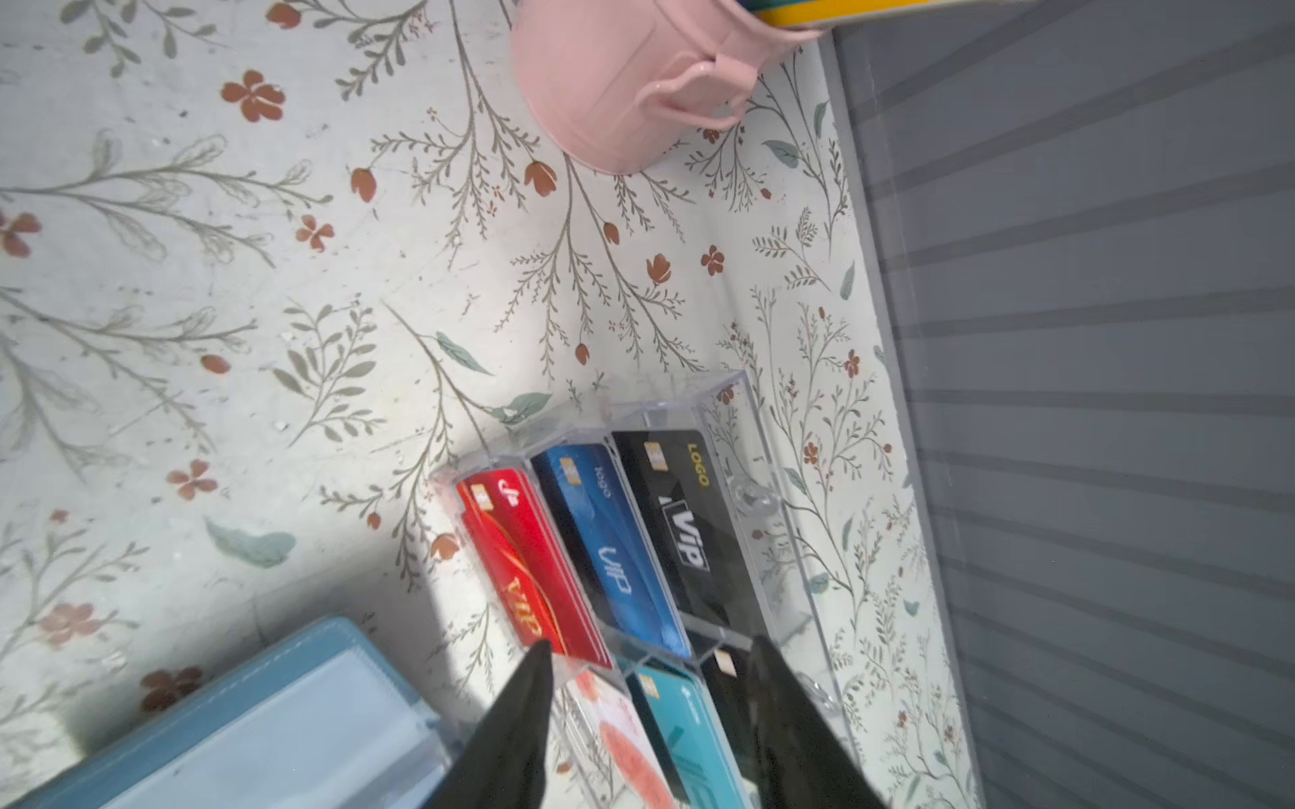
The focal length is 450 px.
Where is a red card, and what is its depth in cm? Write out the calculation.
Position in the image: (514, 541)
Endpoints: (482, 472), (569, 655)
Size in the image = √((569 − 482)² + (655 − 472)²) = 203 px
Physical size ≈ 8.4 cm
Depth = focal length × physical size / size in the image = 450 × 8.4 / 203 = 18.6 cm
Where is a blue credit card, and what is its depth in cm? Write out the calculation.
Position in the image: (577, 476)
Endpoints: (564, 445), (647, 642)
Size in the image = √((647 − 564)² + (642 − 445)²) = 214 px
Physical size ≈ 8.6 cm
Depth = focal length × physical size / size in the image = 450 × 8.6 / 214 = 18.1 cm
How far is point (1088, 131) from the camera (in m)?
0.27
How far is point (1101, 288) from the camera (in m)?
0.29
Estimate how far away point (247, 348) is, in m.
0.17
